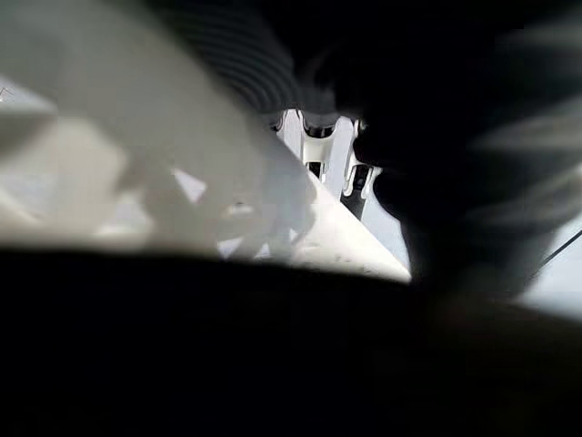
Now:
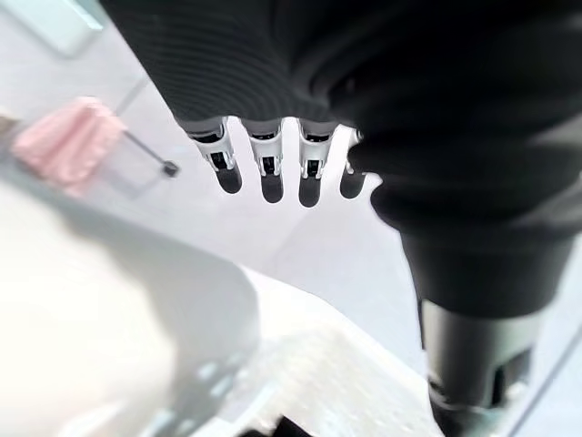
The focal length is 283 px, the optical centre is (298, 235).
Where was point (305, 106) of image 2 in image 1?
on the gripper
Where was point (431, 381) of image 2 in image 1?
on the gripper
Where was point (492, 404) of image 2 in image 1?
on the gripper
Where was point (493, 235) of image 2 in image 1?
on the gripper
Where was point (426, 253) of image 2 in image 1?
on the gripper
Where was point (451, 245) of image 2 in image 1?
on the gripper
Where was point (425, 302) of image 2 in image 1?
on the gripper
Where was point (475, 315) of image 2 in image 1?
on the gripper
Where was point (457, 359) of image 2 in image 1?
on the gripper
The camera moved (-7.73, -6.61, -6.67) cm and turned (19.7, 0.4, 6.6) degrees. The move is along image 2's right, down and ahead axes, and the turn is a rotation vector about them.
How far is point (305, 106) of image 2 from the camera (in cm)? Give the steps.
In image 1: it moves with the camera, so can't triangulate
Depth by eye ≈ 6.4 cm
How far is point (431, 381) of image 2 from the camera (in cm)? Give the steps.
In image 1: it moves with the camera, so can't triangulate
Depth by eye ≈ 7.7 cm
